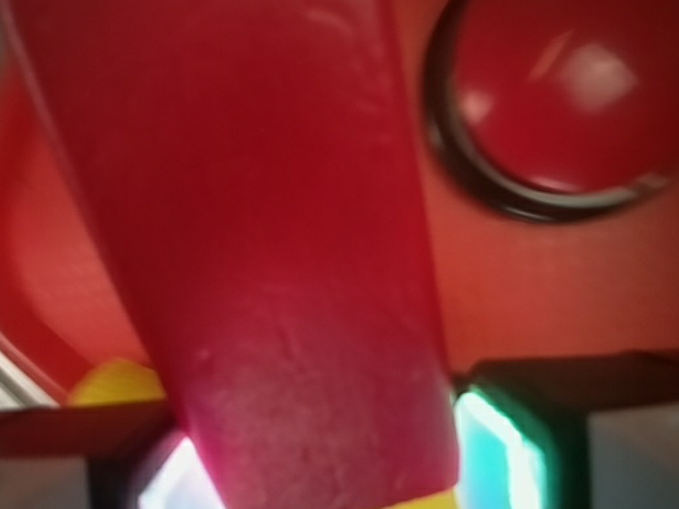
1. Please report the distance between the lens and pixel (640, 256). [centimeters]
13 cm.
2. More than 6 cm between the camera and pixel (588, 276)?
yep
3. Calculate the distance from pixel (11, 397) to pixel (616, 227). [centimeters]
27 cm or so.
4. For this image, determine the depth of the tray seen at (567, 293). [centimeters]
Estimated at 14 cm.
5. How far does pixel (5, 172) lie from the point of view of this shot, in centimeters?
Its depth is about 18 cm.
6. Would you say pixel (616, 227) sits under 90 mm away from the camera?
nope
